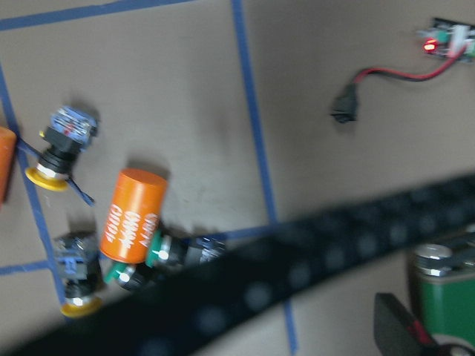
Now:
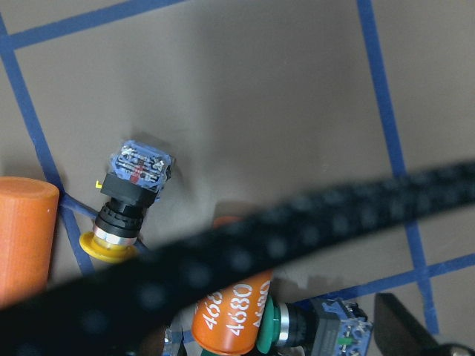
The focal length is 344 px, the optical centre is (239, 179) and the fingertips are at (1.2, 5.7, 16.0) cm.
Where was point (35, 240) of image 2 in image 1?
out of view
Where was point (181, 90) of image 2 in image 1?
[107, 75]
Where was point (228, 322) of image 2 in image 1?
[122, 238]
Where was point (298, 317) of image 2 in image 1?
[177, 245]
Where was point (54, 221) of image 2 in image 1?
[11, 157]
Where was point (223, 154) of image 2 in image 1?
[134, 124]
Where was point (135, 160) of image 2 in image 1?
[68, 119]
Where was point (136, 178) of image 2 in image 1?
[67, 132]
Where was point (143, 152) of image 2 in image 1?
[74, 114]
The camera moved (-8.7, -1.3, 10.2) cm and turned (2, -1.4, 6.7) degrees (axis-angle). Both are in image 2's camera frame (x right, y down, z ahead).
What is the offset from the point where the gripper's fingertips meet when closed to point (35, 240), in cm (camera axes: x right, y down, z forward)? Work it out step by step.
Same point in image 1: out of view, so can't triangulate
Estimated depth: about 21.7 cm
Right of the camera = (x - centre x) * depth / focal length = (35 - 239) * 21.7 / 344 = -12.9 cm
Down from the camera = (y - centre y) * depth / focal length = (240 - 179) * 21.7 / 344 = 3.8 cm
From the fingertips = (right, down, depth) - fingertips = (-12.9, 3.8, 21.7) - (1.2, 5.7, 16.0) = (-14.1, -1.9, 5.7) cm
Is that point where the fingertips would close? no
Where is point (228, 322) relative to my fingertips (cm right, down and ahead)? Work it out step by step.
Same point in image 1: (122, 238)
Lens distortion: small
Without the rotation = (122, 238) rotated by (-2, 1.4, -6.7) degrees = (139, 263)
Disparity in x = 139 - 228 = -89 px
Pixels from centre = 139 - 239 = -100 px
Depth = (focal length * move right - pixels from centre * move ahead) / disparity = (344 * (-8.7) - (-100) * 10.2) / (-89) = (-2992.8 - (-1020)) / (-89) = -1972.8 / (-89) = 22.2 cm
Right of the camera = (x - centre x) * depth / focal length = (228 - 239) * 22.2 / 344 = -0.7 cm
Down from the camera = (y - centre y) * depth / focal length = (322 - 179) * 22.2 / 344 = 9.2 cm
From the fingertips = (right, down, depth) - fingertips = (-0.7, 9.2, 22.2) - (1.2, 5.7, 16.0) = (-1.9, 3.5, 6.2) cm
Is that point where the fingertips would close? no
